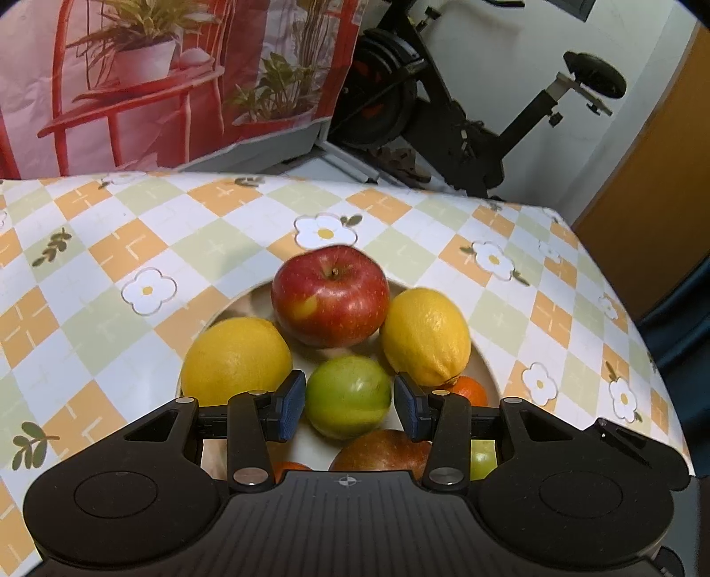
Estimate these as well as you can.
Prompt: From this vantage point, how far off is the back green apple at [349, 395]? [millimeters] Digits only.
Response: 153

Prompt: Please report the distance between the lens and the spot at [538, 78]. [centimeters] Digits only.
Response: 86.7

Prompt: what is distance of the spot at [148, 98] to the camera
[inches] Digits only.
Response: 20.2

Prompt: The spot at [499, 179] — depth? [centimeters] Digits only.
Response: 101.9

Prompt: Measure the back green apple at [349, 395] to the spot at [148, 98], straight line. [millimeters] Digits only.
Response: 730

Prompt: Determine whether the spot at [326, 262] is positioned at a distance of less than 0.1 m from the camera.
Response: Nope

